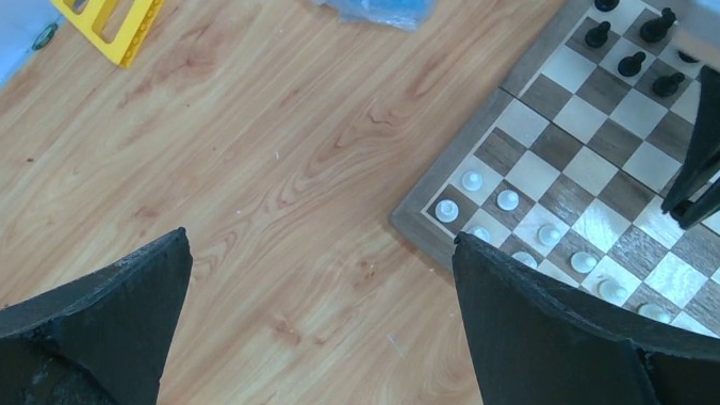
Query: Camera-to-white pawn at <447, 209> range, in cm? Tell me briefly.
Result: 36.7 cm or so.
Query: How much space is there between your fingertips and the board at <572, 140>, in cm? Tell me briefly.
Result: Roughly 29.1 cm.
Query: can u tell if the white pawn at <447, 209> is left or right of gripper
Tell me briefly.
Result: I'm going with right.
